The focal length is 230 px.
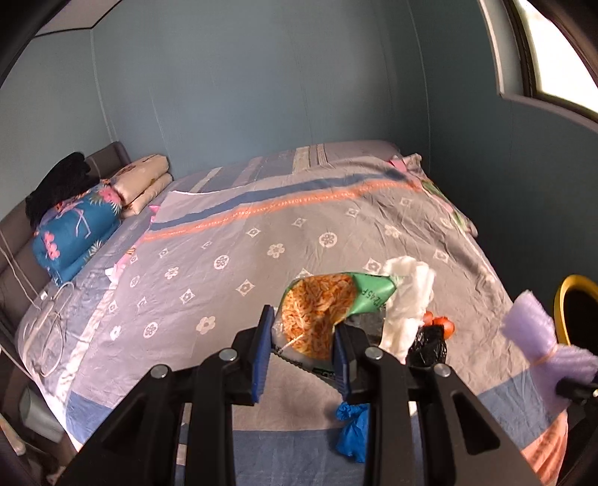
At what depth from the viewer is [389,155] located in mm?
1121

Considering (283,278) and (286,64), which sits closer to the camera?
(283,278)

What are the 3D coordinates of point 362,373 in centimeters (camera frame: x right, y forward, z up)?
(2.2, 7.1, -4.2)

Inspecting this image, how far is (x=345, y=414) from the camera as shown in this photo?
9.33 inches

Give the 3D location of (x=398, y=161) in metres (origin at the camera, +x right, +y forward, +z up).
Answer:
(0.395, 0.800, 0.368)

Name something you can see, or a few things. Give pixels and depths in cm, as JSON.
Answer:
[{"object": "opened green snack bag", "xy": [321, 314], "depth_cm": 10.4}]

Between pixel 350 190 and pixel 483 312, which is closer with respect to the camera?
pixel 483 312

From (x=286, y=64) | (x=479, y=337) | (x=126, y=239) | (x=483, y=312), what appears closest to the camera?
(x=479, y=337)

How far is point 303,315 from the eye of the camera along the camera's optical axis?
0.351 ft

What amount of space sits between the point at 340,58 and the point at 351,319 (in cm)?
164.1

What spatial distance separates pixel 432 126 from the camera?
1.220 meters

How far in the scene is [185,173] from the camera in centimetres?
171.9

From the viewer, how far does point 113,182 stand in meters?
1.103

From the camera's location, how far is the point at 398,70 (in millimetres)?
1051

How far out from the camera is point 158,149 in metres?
1.587

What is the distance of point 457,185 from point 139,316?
62.52 inches

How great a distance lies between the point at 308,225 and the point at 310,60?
1290 millimetres

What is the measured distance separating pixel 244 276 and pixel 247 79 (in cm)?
145.7
